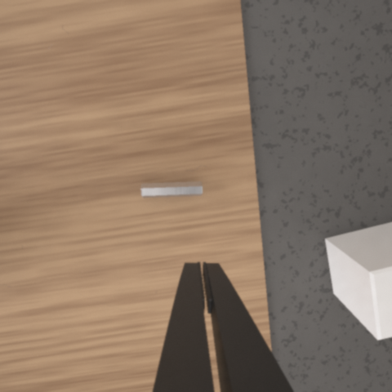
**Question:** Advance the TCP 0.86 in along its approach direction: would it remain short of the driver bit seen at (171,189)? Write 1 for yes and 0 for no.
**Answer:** 1

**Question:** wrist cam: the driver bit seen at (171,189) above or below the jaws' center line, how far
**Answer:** 1.0 in up

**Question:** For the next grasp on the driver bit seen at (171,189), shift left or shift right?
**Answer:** Left

